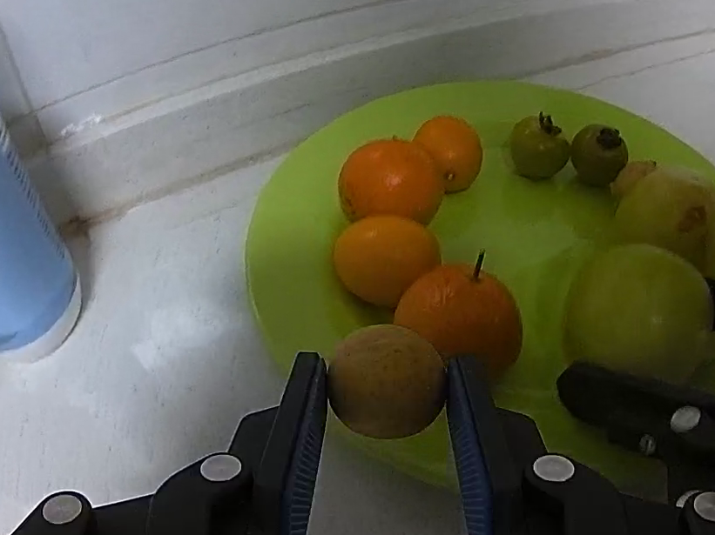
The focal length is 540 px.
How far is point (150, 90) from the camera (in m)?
0.235
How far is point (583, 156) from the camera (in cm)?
22.9
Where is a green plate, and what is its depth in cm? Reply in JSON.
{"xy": [539, 232], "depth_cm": 22.2}
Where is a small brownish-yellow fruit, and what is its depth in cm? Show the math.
Position in the image: (384, 370)
Opposite edges: (386, 324), (386, 438)
Apparent size = 438 - 324 = 114 px
Actual size ≈ 2.6 cm
Distance from the camera = focal length · actual size / apparent size = 540 · 2.6 / 114 = 12.3 cm
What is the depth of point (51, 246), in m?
0.179
